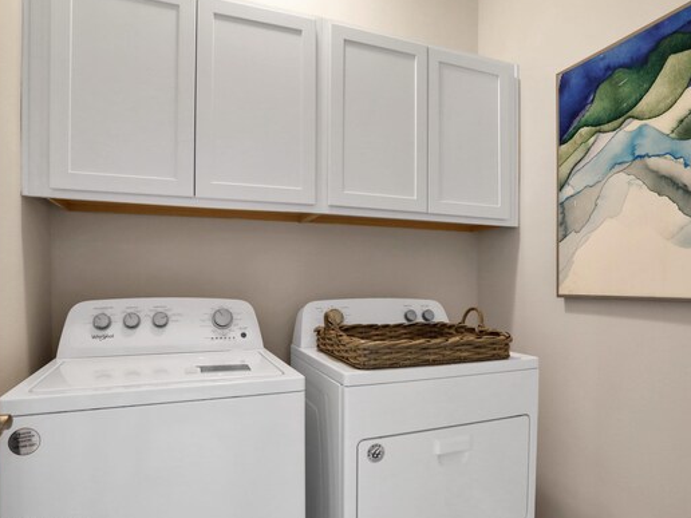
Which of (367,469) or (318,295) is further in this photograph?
(318,295)

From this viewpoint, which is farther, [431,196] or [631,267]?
[431,196]

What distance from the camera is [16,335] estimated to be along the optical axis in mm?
1351

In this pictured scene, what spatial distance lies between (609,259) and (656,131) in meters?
0.44

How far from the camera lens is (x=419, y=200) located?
1.84 m

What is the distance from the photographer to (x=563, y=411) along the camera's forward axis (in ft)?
5.77

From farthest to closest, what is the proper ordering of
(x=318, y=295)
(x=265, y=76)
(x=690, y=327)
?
(x=318, y=295) > (x=265, y=76) > (x=690, y=327)

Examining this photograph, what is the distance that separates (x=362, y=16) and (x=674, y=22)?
1.27 meters

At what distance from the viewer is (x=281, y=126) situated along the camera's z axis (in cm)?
166

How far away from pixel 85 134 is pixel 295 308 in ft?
3.29

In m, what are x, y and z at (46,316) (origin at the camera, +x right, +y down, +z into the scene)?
(-1.05, 0.20, 1.64)

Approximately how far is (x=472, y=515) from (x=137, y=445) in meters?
1.05

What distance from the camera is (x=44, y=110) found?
1.42m

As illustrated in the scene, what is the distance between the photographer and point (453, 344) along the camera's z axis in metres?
1.45

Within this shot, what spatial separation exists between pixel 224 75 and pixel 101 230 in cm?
75

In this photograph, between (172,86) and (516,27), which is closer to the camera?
(172,86)

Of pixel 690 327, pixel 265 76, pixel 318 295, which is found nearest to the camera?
pixel 690 327

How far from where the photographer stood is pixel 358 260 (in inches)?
83.4

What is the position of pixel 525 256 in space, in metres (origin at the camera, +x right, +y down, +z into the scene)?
(0.82, -0.01, 1.99)

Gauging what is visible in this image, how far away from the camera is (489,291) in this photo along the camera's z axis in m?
2.23

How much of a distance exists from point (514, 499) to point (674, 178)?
3.86 ft

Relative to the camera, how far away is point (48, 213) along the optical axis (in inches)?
66.7

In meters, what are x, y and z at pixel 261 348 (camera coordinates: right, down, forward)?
(-0.31, 0.34, 1.69)
